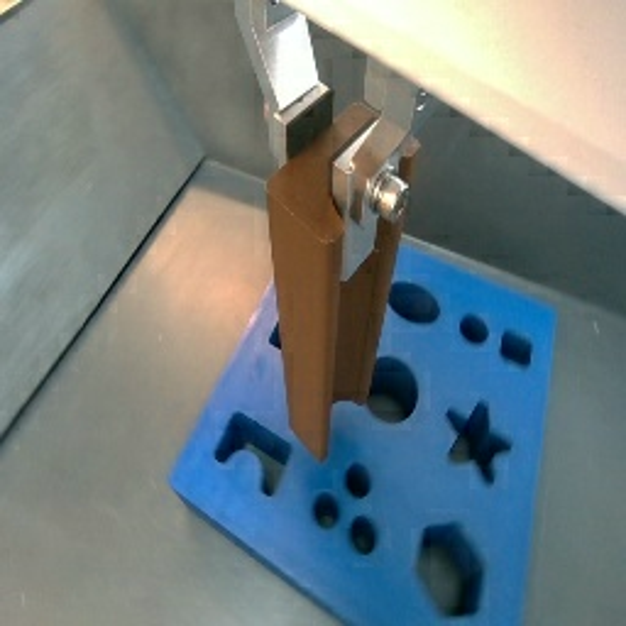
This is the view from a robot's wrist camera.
Next: the point at x=492, y=385 or the point at x=209, y=177, which is closer to the camera?
point at x=492, y=385
Tell me the distance from the viewpoint to the point at x=165, y=272. Measure in cm. Leave out the unit.
41.9
How far does the point at x=509, y=201 sit from the point at x=492, y=385 (cm)? Leave out the unit.
15.3
Say which is nearer to the lens: the point at x=143, y=150 or the point at x=59, y=277.
point at x=59, y=277
Give me the depth of the point at x=509, y=201. Measure in cm. Leave out the unit.
36.3
From where this photo was taken, how far away is the point at x=534, y=414 (cm)? Leave out the unit.
27.6
The point at x=143, y=150 from the point at x=59, y=277, distance (cm)? Leave out the unit.
14.6
